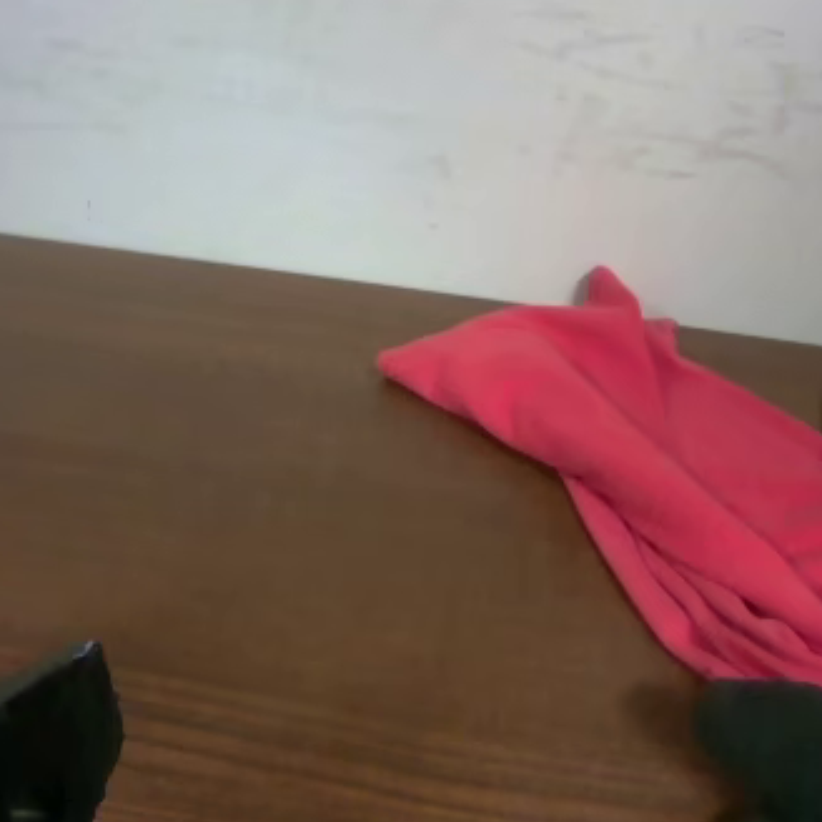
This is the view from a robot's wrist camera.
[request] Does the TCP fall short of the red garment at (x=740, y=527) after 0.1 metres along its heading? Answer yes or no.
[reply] yes
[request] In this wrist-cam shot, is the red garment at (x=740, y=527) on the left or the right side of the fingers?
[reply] right
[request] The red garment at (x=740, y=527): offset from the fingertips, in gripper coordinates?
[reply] right 0.107 metres / down 0.136 metres / forward 0.233 metres
